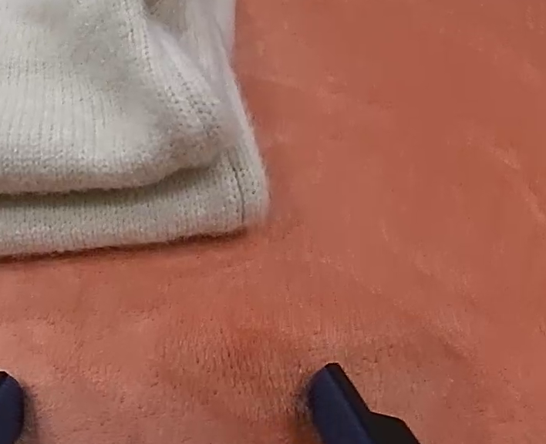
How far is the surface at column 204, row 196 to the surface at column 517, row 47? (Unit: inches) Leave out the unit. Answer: 12.7
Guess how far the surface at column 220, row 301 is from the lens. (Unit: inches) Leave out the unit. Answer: 5.3
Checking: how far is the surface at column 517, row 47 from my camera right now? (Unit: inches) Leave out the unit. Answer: 13.1
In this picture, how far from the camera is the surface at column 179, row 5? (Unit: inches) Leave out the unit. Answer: 5.9
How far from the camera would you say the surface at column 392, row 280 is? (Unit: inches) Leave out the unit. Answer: 5.8
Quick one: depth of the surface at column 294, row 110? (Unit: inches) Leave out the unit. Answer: 8.3
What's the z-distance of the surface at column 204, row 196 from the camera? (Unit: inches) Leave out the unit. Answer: 5.6
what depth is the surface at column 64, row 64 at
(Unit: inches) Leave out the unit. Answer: 5.3
